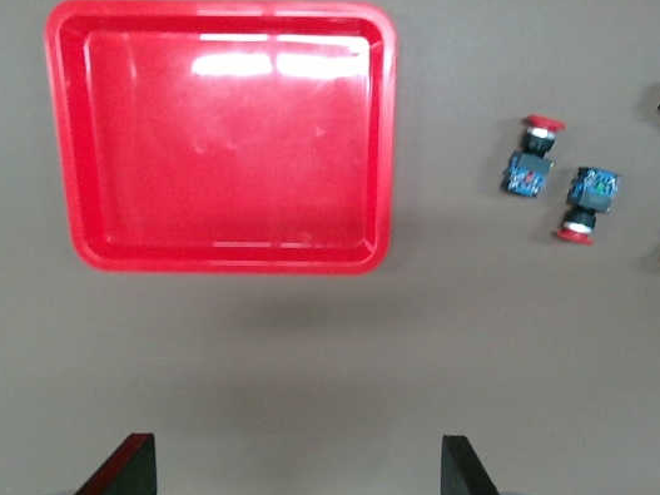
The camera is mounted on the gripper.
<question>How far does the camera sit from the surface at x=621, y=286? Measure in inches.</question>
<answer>21.6in</answer>
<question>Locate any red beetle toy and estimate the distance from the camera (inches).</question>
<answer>I can't spot any red beetle toy.</answer>
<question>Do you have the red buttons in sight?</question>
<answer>Yes</answer>
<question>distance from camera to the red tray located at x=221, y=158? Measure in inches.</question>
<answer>20.1in</answer>
